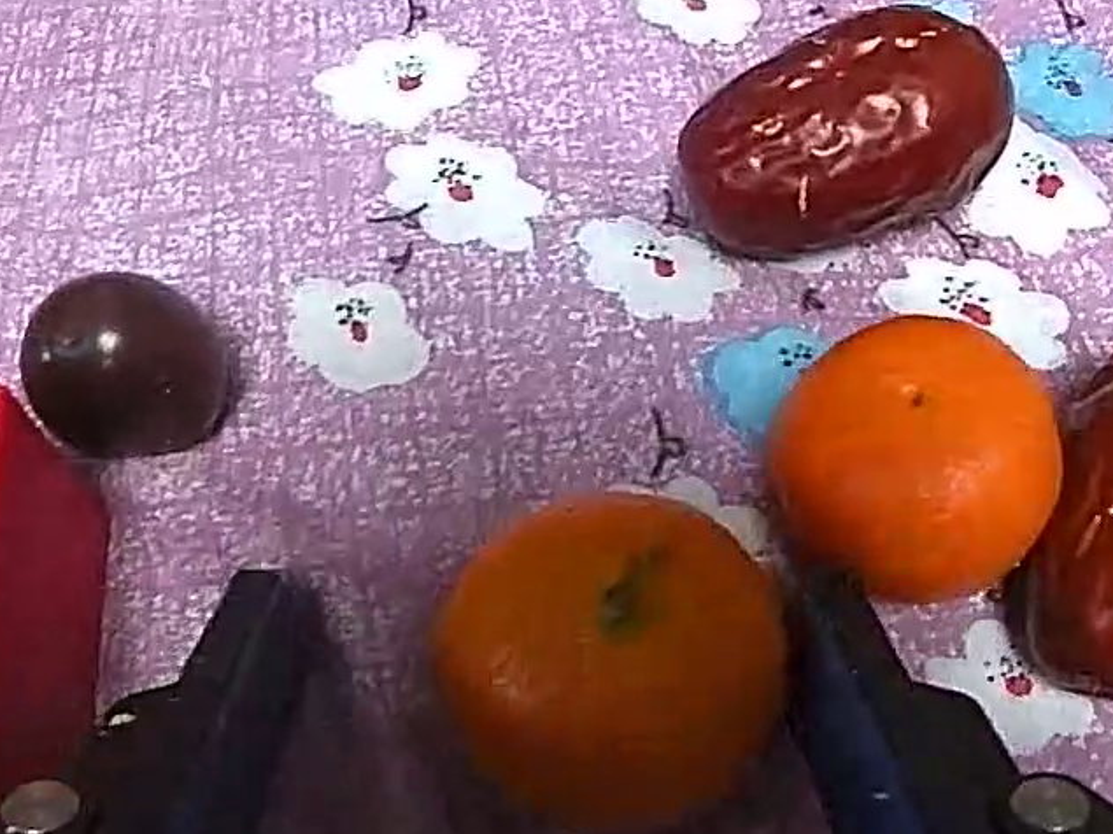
Side to side, the width of the round orange tangerine is about 1.4 inches.
From the viewpoint of this photo, the round orange tangerine is 3.7 inches away.
